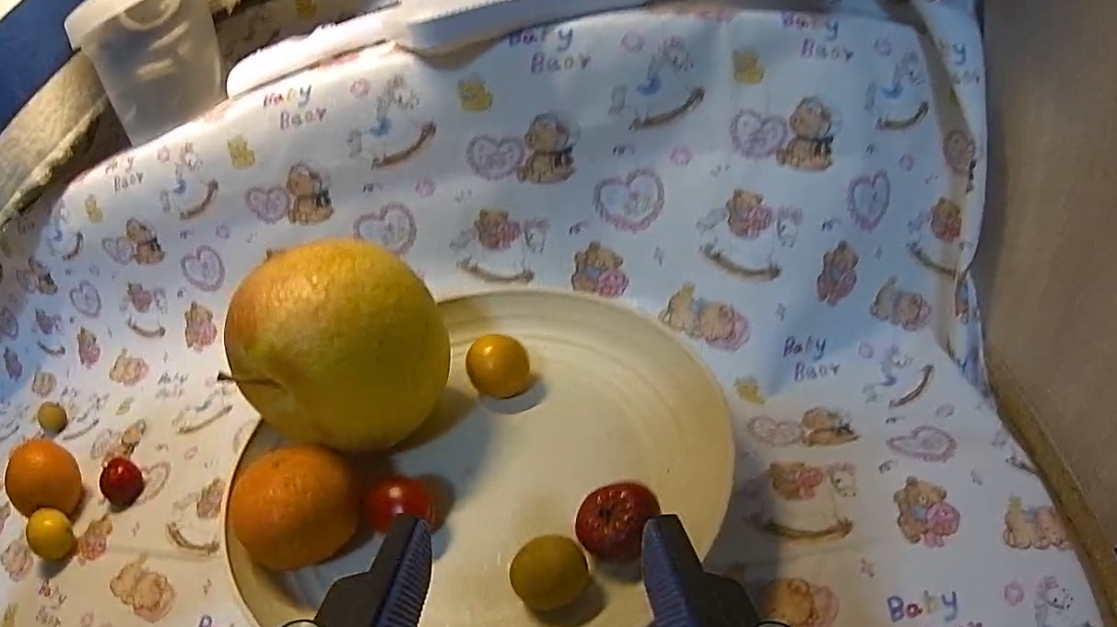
**Question:** If every pixel's y is replaced by the image height minus y, which side of the orange seen at (295, 505) does the yellow-green fruit seen at (549, 573) land on, left or right? Format: JSON
**Answer:** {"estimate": "right"}

**Question:** If you pull the orange seen at (295, 505) toward the centre of the photo, on which side of it are you, left or right? Format: JSON
**Answer:** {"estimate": "right"}

**Question:** Does the small yellow fruit seen at (497, 365) fall short of being as close to the camera as the yellow-green fruit seen at (549, 573)? Format: JSON
**Answer:** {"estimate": "yes"}

